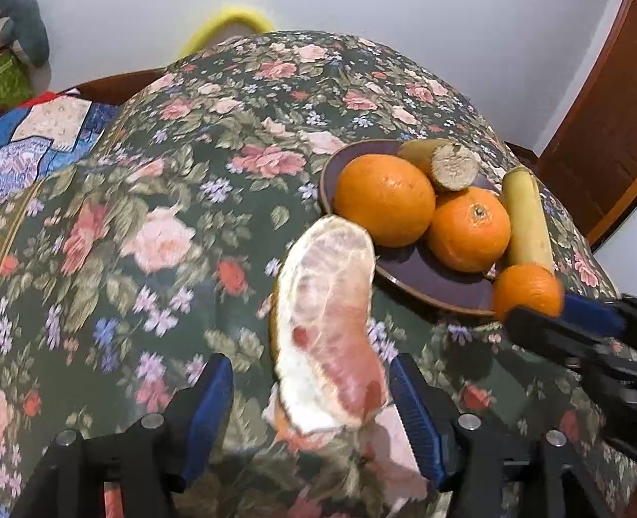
Is the spot at x=184, y=322 less than 200 mm out from the lens?
1: Yes 2: No
1

Is the spot at x=264, y=12 less than 2000 mm out from the lens?
1: No 2: Yes
2

Is the spot at x=154, y=354 less than 65 mm out from the lens?
1: Yes 2: No
2

